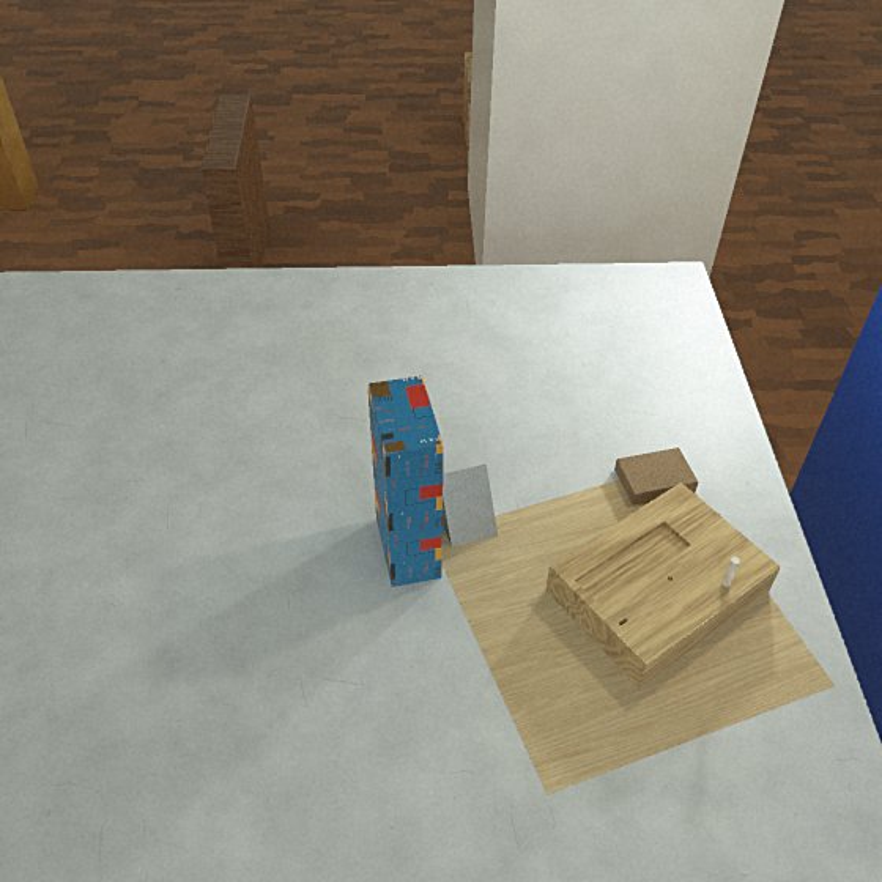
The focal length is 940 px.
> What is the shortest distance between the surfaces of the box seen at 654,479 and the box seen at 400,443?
approximately 25 cm
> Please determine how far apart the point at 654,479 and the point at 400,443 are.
approximately 39 cm
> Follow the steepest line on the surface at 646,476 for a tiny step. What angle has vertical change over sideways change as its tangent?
approximately 0 deg
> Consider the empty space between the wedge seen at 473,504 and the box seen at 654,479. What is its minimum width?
approximately 17 cm
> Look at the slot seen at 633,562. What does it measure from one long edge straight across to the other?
approximately 4 cm
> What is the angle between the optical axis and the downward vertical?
approximately 43 deg
